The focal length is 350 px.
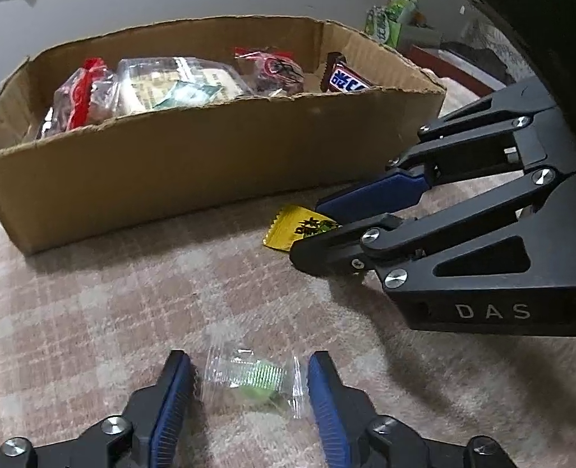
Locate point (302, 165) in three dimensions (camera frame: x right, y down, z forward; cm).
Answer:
(0.8, -3.6, 17.7)

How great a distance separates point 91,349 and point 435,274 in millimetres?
127

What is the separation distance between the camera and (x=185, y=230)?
6.52 inches

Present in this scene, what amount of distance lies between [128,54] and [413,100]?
0.711ft

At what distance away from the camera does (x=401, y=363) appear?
0.424 feet

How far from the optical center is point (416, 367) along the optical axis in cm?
12.8

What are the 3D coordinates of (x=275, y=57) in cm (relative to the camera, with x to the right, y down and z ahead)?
(-0.6, -13.3, 23.6)

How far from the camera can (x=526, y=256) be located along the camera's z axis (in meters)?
0.069

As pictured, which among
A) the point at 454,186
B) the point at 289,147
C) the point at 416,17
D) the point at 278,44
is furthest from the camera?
the point at 416,17

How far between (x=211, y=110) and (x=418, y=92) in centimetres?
11.2

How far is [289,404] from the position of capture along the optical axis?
0.372ft

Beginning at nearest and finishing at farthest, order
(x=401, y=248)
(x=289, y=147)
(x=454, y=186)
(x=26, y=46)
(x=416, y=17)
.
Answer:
1. (x=401, y=248)
2. (x=289, y=147)
3. (x=454, y=186)
4. (x=26, y=46)
5. (x=416, y=17)

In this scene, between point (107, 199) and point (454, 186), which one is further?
point (454, 186)

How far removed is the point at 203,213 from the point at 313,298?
72 mm

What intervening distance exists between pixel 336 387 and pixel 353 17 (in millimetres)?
905

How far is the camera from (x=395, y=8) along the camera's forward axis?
724mm

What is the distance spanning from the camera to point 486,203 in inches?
3.43

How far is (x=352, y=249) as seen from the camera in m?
0.127

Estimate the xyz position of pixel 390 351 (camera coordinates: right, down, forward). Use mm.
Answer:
(43, 47, 133)

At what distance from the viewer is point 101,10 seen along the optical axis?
1.480 feet

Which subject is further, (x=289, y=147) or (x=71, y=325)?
(x=289, y=147)

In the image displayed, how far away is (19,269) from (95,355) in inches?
2.76

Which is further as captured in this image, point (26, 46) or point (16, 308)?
point (26, 46)
